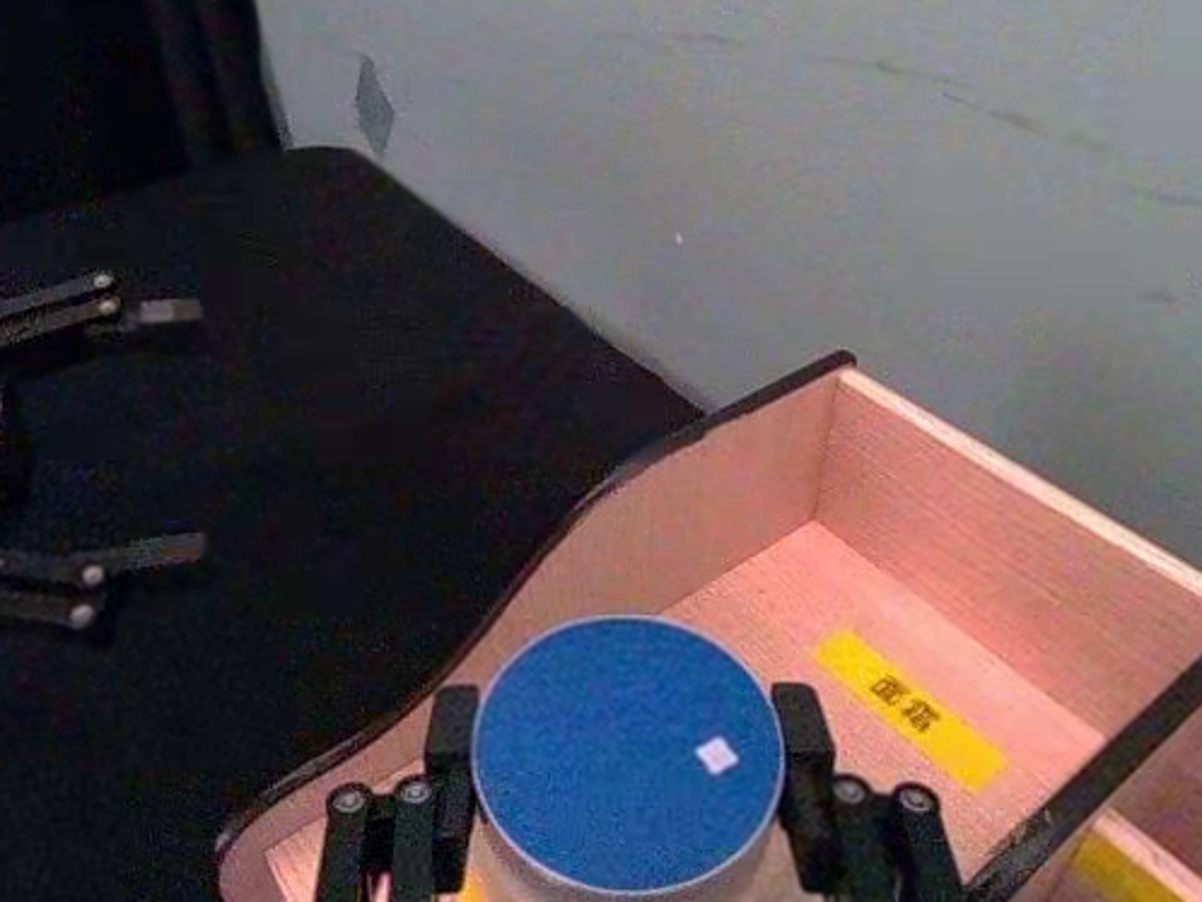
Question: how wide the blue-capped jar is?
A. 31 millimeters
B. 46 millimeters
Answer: B

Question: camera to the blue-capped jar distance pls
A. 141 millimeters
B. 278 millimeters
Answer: A

